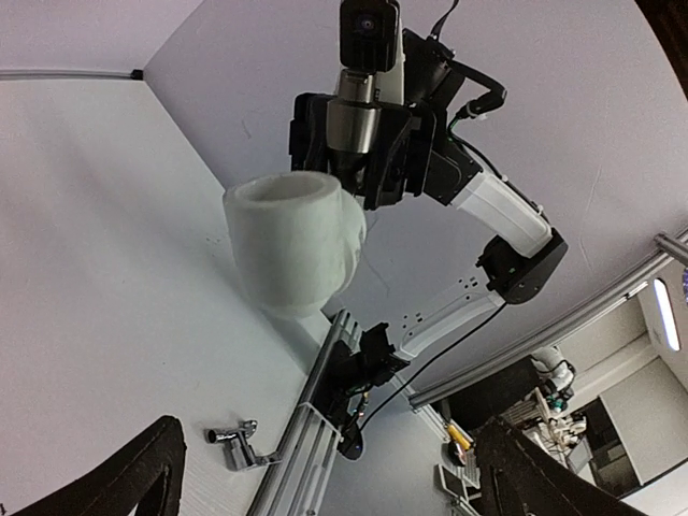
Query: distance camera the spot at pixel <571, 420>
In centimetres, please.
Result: The depth is 234.3 centimetres.
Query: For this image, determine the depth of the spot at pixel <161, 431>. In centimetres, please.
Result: Approximately 8.1 centimetres.
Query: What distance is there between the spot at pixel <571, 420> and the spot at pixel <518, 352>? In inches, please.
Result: They're about 97.8 inches apart.
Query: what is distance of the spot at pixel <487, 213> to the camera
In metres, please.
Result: About 0.392 metres from the camera.
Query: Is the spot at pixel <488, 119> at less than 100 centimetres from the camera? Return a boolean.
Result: true
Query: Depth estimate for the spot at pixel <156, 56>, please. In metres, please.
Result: Depth: 0.706 metres.
